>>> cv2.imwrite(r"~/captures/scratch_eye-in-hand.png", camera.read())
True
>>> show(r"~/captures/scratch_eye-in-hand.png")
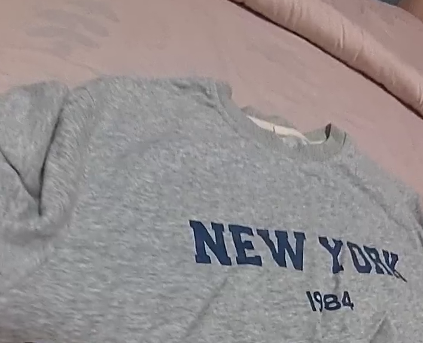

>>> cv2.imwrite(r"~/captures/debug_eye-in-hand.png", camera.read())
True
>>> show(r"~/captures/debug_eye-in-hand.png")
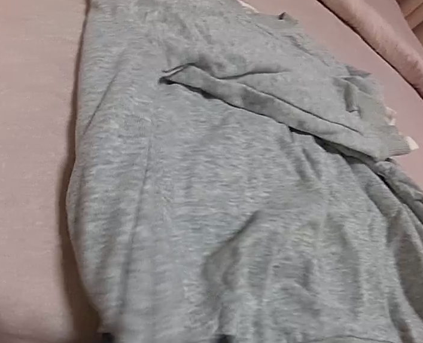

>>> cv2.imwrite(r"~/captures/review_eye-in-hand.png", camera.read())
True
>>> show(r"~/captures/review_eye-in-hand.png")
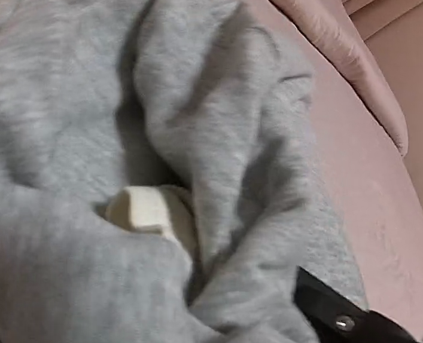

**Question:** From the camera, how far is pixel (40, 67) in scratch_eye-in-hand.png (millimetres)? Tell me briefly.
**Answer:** Somewhere near 286 millimetres.

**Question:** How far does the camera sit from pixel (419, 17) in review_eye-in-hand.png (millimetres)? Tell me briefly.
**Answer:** Around 1470 millimetres.

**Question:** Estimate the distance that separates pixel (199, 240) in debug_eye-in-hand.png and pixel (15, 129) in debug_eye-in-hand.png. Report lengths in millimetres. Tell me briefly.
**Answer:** Close to 98 millimetres.

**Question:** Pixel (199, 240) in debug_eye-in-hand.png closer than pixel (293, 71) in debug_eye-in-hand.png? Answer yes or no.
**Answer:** yes

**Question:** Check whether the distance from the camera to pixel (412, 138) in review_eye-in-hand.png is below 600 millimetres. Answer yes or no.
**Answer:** no

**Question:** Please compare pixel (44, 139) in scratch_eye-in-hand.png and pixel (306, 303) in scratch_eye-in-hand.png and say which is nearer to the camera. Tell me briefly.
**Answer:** Pixel (44, 139) in scratch_eye-in-hand.png, it seems.

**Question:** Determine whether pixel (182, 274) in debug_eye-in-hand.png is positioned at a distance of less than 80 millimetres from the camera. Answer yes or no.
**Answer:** no

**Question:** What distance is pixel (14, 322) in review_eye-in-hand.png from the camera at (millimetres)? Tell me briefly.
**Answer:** Close to 62 millimetres.

